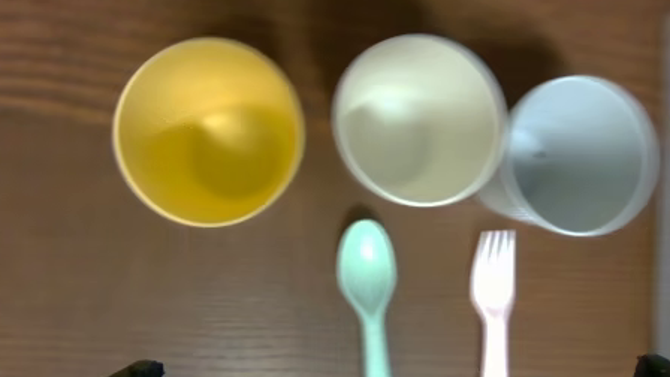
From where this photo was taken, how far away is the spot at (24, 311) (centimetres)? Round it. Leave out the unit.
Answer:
28
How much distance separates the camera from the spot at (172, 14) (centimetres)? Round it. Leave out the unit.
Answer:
30
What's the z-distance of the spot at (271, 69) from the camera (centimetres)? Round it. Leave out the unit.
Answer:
21
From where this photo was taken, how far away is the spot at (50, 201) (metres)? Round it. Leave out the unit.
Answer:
0.29
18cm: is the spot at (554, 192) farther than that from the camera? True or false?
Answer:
True.
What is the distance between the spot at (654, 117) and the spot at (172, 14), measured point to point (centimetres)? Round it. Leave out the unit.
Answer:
31
